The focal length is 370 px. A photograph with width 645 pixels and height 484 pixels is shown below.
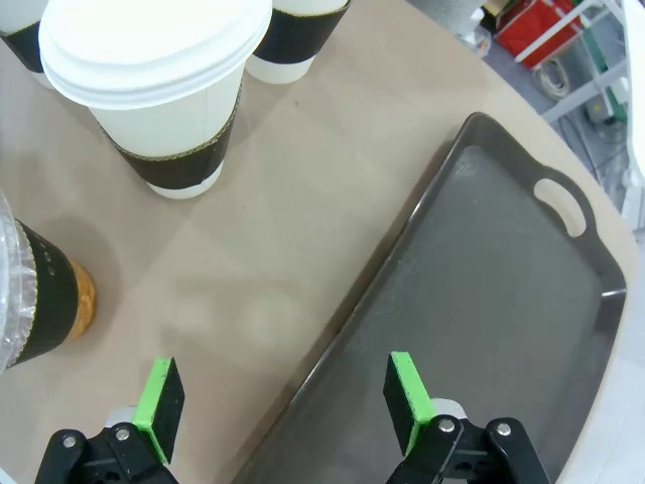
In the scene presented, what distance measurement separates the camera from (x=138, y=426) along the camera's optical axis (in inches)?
3.71

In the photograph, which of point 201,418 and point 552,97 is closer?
point 201,418

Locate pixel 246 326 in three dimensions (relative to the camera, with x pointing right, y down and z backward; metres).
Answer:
(-0.052, 0.051, -0.241)

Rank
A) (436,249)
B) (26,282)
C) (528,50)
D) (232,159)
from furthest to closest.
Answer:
1. (528,50)
2. (436,249)
3. (232,159)
4. (26,282)

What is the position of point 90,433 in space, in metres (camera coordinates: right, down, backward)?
(-0.165, 0.128, -0.198)

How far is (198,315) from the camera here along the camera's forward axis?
0.23m

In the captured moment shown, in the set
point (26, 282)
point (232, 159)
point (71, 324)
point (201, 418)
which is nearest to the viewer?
point (26, 282)

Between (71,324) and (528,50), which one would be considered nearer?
(71,324)

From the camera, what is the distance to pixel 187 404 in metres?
0.22

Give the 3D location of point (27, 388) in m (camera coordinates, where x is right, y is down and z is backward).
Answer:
(-0.216, 0.100, -0.189)

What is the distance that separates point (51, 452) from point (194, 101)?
120 millimetres

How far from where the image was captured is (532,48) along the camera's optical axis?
165.2 cm

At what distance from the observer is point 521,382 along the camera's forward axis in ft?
0.95

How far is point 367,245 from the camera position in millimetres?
272

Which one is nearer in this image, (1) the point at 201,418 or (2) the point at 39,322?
(2) the point at 39,322

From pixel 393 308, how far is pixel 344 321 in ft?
0.13

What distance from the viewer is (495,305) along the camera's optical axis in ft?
0.96

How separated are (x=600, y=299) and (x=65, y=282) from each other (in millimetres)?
499

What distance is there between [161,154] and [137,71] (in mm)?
69

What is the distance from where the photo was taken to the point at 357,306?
0.777 ft

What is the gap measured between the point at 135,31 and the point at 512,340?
34.2 centimetres

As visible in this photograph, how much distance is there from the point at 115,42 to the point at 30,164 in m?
0.21

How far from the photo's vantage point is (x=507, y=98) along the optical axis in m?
0.34
